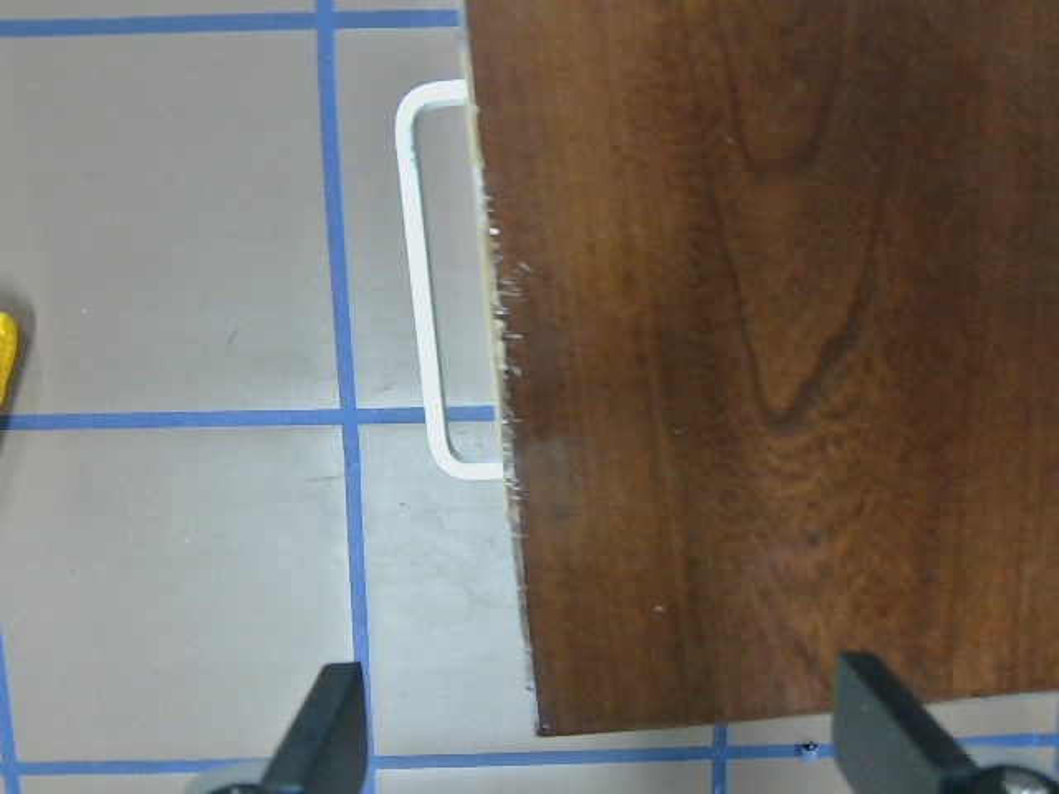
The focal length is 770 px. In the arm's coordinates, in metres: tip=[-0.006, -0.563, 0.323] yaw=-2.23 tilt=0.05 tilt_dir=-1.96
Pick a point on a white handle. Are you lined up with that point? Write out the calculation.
White handle: at (436, 95)
Spot straight below the gripper: (554, 522)
Error right in the image ~ -0.055 m
Error up in the image ~ 0.213 m
Image right, in the arm's axes = (cos(yaw), sin(yaw)) = (cos(-2.23), sin(-2.23)) = (-0.612, -0.790)
Image up, in the arm's axes = (-sin(yaw), cos(yaw)) = (0.790, -0.612)
Move = error right * image right + error up * image up = -0.055 * (-0.612, -0.790) + 0.213 * (0.790, -0.612) = (0.202, -0.087) m
Target = tip + move = (-0.006, -0.563) + (0.202, -0.087) = (0.196, -0.650) m
Length of the move = sqrt(0.202**2 + (-0.087)**2) = 0.220 m
Lined up (within 0.02 m)? 0.220 >= 0.02, so no
